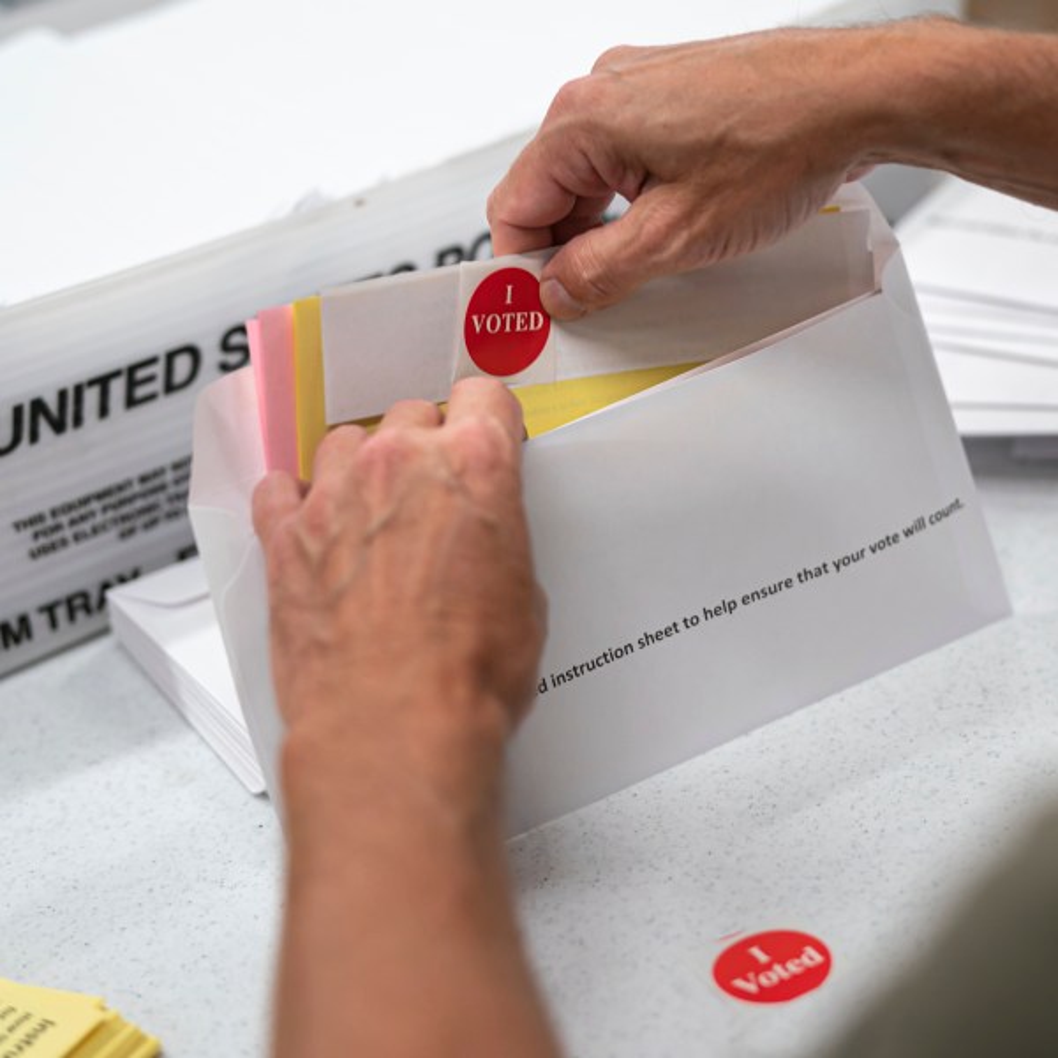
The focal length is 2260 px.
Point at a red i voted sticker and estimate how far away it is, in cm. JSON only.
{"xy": [773, 967], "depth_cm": 63.0}
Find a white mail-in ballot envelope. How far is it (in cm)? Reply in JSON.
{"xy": [670, 492], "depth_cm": 69.4}
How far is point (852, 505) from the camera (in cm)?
72.8
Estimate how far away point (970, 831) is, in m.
0.673
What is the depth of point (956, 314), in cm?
93.2
